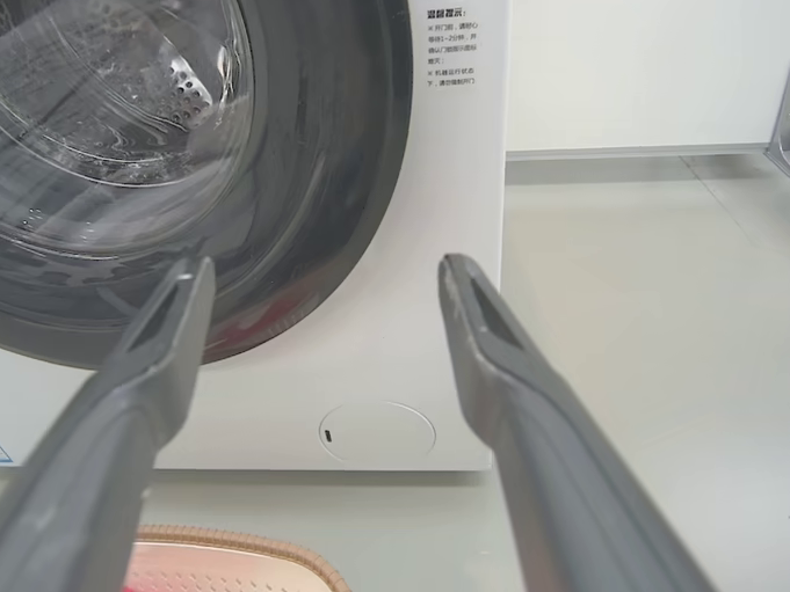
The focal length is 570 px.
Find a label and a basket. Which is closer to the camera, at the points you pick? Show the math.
Label: pixel (455, 59), depth: about 36.1 cm
Basket: pixel (244, 583), depth: about 45.6 cm
Depths: 36.1 < 45.6
Closer to the camera: label
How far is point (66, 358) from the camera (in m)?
0.483
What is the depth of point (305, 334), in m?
0.502
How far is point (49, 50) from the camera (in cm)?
43.9
